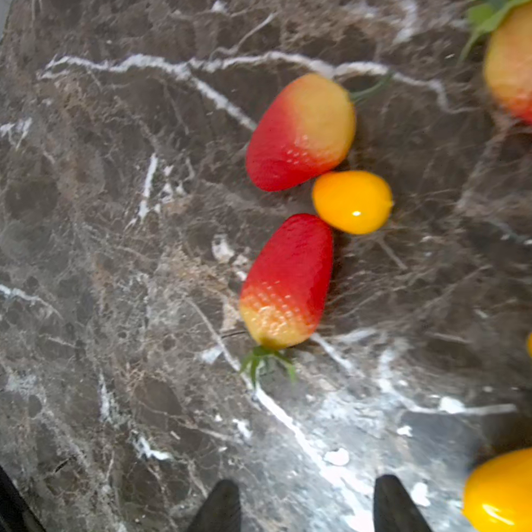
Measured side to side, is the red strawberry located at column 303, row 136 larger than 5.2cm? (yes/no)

no

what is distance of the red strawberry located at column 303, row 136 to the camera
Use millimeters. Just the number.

157

